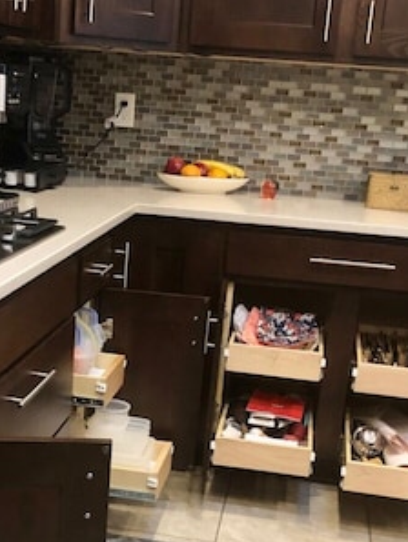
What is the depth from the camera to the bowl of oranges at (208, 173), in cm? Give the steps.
Edge pixels: (157, 173), (249, 180)
Real size across the view ≈ 29.3 cm
Size in pixels = √((249 - 157)² + (180 - 173)²) = 92 px
Focal length ≈ 940 px
Depth = focal length · real size / size in pixels = 940 · 29.3 / 92 = 299.4 cm
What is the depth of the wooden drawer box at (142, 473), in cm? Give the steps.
Edge pixels: (110, 470), (171, 470)
Real size across the view ≈ 15.3 cm
Size in pixels = 171 - 110 = 61 px
Depth = focal length · real size / size in pixels = 940 · 15.3 / 61 = 235.8 cm
